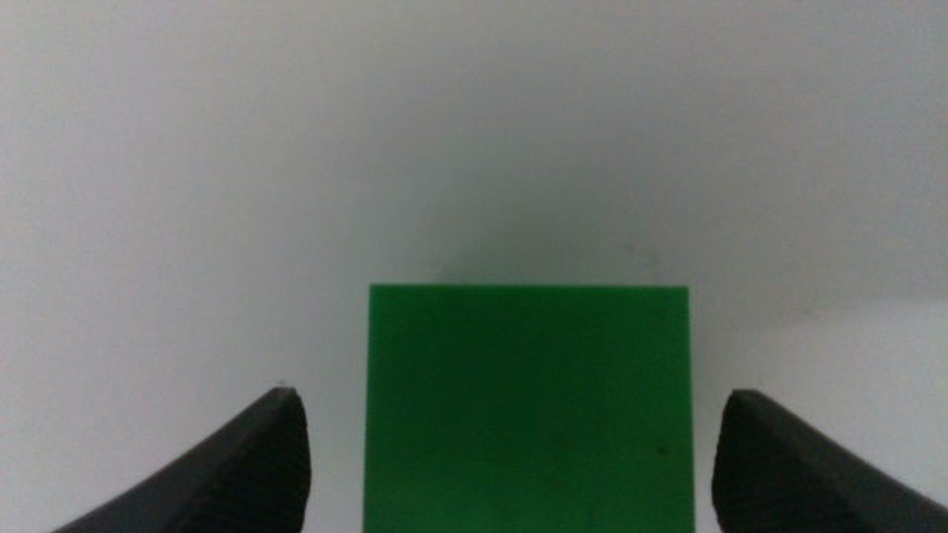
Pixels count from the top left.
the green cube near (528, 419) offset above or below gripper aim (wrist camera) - up by 1.1 cm
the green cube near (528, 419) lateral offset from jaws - right by 0.2 cm
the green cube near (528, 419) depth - 10.6 cm
